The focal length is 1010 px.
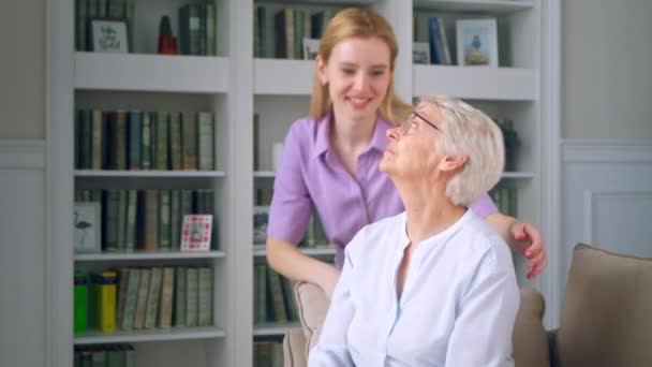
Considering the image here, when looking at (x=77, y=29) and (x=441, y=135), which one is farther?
(x=77, y=29)

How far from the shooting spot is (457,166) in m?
2.06

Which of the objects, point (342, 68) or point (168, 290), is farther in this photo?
point (168, 290)

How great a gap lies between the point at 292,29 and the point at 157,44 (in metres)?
0.58

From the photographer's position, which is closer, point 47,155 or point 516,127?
point 47,155

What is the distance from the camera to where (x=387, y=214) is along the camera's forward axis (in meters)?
2.65

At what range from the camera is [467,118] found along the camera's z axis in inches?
81.7

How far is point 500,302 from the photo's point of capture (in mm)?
1891

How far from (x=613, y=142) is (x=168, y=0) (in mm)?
2123

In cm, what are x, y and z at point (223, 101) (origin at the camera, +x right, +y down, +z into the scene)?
(-42, -34, 415)

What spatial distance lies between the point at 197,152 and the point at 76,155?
1.64 feet

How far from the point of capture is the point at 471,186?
2.07 meters

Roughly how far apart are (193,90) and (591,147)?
186cm

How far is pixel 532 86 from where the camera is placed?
4523 millimetres

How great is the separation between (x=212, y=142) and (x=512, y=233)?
87.7 inches

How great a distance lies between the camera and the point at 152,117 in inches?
162

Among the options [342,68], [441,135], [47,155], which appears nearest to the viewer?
[441,135]

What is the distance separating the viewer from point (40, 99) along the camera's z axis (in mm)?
3922

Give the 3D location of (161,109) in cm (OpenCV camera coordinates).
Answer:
(-71, -32, 435)

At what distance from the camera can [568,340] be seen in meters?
2.32

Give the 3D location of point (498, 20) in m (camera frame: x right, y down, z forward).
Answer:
(0.82, -0.78, 4.80)

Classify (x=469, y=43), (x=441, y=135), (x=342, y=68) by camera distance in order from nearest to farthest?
(x=441, y=135)
(x=342, y=68)
(x=469, y=43)

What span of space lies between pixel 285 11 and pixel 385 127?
1727 millimetres
